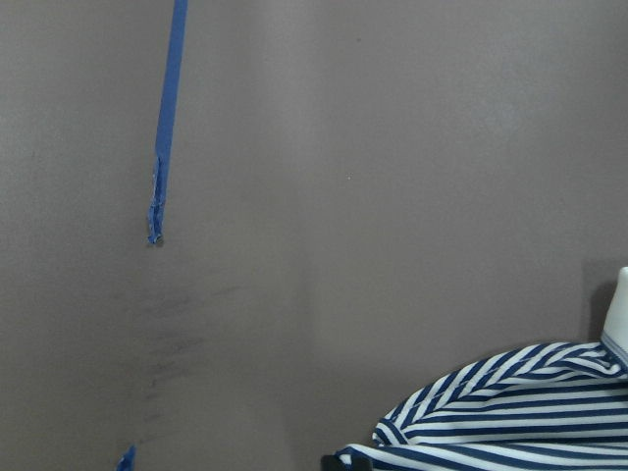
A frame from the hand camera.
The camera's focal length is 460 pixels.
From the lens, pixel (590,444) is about 214 millimetres away.
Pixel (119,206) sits 268 millimetres from the camera.
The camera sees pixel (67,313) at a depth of 249 millimetres.
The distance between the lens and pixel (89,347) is 242 millimetres.
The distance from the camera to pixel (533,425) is 217 millimetres.
